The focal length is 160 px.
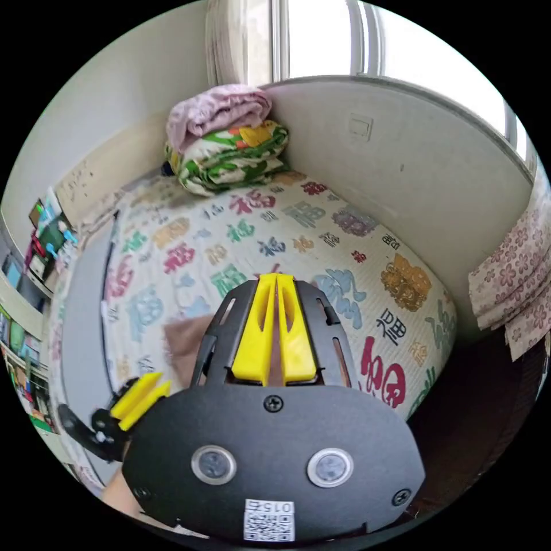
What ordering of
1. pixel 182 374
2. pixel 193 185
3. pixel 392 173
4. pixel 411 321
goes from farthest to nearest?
pixel 193 185 → pixel 392 173 → pixel 411 321 → pixel 182 374

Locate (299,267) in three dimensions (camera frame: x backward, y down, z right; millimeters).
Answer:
(-467, -37, 68)

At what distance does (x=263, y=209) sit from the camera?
0.652 meters

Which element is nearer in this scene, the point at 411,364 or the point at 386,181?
the point at 411,364

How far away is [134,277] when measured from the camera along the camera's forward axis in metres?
0.456

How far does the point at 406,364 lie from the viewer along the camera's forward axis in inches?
11.75

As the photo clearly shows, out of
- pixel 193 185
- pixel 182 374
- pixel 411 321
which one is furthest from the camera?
pixel 193 185

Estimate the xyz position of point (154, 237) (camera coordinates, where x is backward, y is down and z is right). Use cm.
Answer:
(-58.3, -19.0, -54.0)

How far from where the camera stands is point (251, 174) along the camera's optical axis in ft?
2.567

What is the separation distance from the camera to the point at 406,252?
51.6 cm

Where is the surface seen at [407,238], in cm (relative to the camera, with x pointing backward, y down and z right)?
(-52.8, -17.4, 54.9)

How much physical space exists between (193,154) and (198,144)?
5.7cm

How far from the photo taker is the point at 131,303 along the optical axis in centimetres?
39.6

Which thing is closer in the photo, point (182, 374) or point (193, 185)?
point (182, 374)

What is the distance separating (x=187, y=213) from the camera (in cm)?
67.4

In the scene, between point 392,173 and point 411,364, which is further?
point 392,173

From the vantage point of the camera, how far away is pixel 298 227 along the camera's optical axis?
579 millimetres

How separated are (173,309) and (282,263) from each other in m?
0.337

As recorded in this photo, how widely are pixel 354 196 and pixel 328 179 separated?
18.2 centimetres

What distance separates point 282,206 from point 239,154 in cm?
38.3

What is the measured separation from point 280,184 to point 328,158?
0.294 metres

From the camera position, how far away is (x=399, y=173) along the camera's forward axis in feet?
1.410

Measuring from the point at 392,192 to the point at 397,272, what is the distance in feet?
1.103
